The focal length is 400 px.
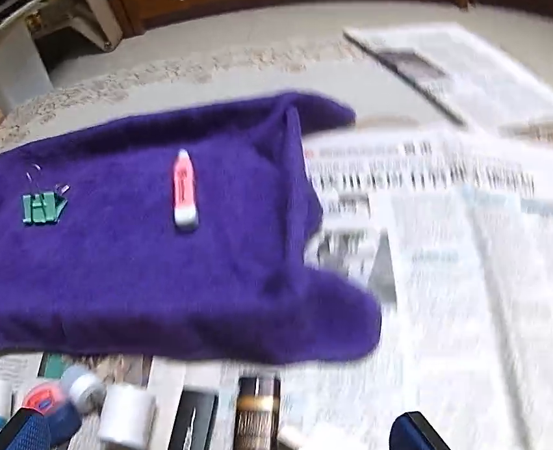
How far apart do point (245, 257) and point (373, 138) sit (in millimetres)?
162

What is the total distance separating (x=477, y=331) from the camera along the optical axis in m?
0.21

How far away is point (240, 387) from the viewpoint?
7.77 inches

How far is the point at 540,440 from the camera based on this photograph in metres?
0.16

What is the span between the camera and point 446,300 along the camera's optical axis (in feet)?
0.75

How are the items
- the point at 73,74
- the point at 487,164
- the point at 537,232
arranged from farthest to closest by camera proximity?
the point at 73,74 > the point at 487,164 > the point at 537,232

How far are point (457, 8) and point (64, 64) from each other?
210.4 centimetres

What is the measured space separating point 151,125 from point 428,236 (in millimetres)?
252

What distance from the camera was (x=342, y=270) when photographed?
25.1 cm

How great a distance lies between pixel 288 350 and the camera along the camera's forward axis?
20.7 cm

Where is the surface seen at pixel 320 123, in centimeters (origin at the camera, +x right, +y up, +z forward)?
(4.0, 8.9, 34.4)

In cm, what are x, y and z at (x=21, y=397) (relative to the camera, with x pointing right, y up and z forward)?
(-17.0, -11.1, 21.0)

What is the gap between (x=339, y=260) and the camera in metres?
0.26

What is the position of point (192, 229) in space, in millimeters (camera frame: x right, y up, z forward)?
(-60, -3, 283)

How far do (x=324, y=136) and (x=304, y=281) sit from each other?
0.18 meters

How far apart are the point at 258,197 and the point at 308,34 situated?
150.2 cm

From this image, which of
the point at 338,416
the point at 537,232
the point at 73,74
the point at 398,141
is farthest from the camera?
the point at 73,74

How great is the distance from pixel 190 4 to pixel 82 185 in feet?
6.06

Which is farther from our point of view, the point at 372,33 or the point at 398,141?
the point at 372,33

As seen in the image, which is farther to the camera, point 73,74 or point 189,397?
point 73,74

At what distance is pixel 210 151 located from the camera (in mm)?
344

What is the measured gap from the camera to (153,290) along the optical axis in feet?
0.83
